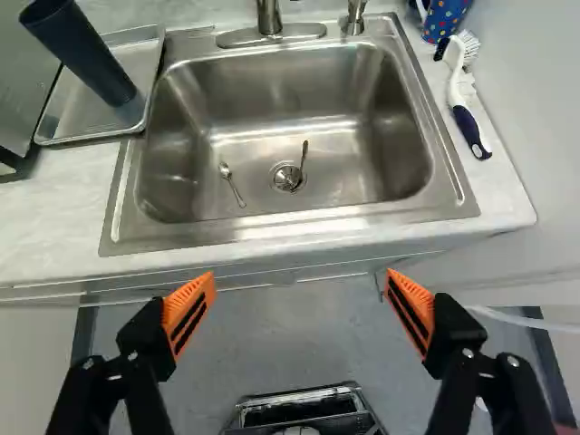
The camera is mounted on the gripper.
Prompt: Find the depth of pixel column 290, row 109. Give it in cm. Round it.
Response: 61

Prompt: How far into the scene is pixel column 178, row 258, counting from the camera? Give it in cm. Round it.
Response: 35

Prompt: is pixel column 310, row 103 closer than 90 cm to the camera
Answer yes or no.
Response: Yes

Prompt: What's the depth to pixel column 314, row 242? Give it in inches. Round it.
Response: 13

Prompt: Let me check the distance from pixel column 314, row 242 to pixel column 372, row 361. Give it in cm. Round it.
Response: 97

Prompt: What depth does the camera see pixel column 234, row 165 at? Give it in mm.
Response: 612

